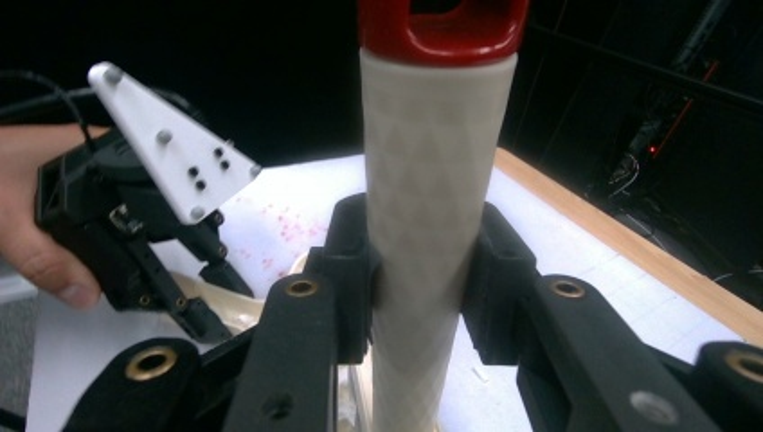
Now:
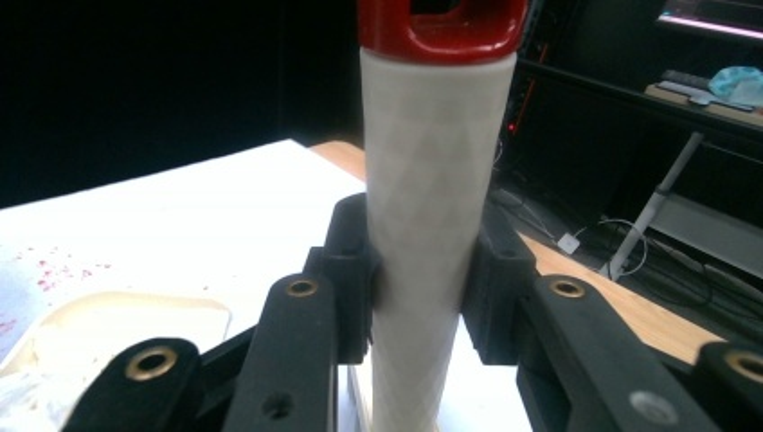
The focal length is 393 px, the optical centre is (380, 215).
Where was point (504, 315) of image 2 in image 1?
on the gripper
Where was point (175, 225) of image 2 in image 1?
hidden
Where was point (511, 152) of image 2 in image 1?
[648, 176]
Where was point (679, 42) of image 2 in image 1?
out of view
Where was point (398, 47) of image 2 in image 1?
on the gripper
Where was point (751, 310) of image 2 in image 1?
out of view
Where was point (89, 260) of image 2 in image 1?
[311, 221]
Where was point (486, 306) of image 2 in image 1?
on the gripper
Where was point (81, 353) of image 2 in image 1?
hidden
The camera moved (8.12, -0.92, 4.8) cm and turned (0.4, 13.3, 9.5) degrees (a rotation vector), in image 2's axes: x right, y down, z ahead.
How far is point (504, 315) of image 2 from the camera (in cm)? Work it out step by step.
Same point in image 1: it moves with the camera, so can't triangulate
Depth ≈ 7.8 cm
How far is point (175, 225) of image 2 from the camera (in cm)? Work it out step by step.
Same point in image 1: hidden, so can't triangulate
Depth ≈ 36.0 cm
